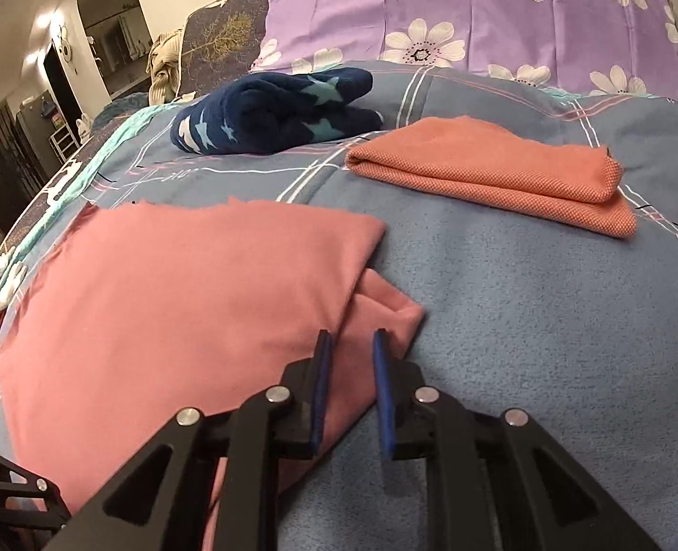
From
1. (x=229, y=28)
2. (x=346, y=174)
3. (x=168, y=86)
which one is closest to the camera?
(x=346, y=174)

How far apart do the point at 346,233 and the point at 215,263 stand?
7.4cm

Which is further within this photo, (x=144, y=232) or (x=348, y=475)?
(x=144, y=232)

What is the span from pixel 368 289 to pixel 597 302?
0.10 metres

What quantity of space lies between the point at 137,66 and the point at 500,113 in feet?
13.54

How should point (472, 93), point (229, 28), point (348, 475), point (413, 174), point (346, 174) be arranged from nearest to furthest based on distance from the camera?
point (348, 475)
point (413, 174)
point (346, 174)
point (472, 93)
point (229, 28)

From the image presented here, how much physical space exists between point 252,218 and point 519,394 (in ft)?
0.54

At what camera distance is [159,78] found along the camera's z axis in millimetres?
978

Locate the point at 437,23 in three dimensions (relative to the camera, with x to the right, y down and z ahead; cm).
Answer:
(26.1, -68.6, 55.1)

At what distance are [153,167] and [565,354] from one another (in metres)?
0.53

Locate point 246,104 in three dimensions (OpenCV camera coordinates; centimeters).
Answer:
(-9.2, -16.5, 24.3)

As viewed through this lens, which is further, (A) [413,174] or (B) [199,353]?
(A) [413,174]

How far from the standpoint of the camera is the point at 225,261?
0.500 feet

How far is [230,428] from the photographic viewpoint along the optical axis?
0.229ft

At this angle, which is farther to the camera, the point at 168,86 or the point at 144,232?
the point at 168,86

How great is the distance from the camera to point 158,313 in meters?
0.14

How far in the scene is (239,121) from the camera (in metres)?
0.25

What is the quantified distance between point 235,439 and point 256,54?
1165 millimetres

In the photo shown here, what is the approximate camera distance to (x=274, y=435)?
67 mm

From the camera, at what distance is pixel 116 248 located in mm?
207

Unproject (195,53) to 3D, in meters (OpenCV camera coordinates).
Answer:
(-0.653, -0.963, 0.908)

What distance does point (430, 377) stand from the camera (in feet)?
0.32

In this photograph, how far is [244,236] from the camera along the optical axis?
6.39 inches
